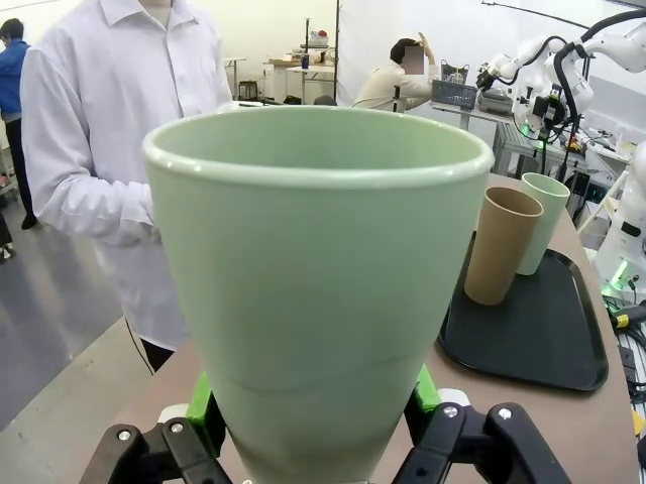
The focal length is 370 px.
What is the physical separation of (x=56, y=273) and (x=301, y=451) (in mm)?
2611

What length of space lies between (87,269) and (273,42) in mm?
3499

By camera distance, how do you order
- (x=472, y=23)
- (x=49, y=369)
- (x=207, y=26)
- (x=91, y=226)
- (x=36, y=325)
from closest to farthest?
(x=91, y=226)
(x=207, y=26)
(x=49, y=369)
(x=36, y=325)
(x=472, y=23)

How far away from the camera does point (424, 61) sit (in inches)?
85.12

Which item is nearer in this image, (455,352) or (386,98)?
(455,352)

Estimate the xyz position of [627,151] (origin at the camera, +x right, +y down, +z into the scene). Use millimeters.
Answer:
(1928, -606, 1625)

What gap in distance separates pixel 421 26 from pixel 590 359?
127.23 inches

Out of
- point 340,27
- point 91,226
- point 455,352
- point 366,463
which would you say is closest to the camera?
point 366,463

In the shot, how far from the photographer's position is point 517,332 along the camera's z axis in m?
0.450

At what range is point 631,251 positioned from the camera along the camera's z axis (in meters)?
0.676

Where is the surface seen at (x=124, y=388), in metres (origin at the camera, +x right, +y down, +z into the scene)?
(-0.862, 0.626, 1.404)

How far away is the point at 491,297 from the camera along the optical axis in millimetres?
486

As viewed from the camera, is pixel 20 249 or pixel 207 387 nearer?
pixel 207 387

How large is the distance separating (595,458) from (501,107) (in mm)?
2115

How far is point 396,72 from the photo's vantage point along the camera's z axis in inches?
82.52

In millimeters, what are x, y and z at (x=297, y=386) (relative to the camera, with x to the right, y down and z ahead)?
(-4, 29, 74)

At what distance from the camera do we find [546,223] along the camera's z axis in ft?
1.622

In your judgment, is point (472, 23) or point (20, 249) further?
point (472, 23)

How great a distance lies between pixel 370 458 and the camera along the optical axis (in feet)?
0.353

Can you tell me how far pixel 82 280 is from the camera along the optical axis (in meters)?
1.990

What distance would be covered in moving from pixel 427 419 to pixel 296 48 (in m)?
4.667

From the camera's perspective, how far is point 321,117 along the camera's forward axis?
11.0 centimetres

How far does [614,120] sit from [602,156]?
0.257m
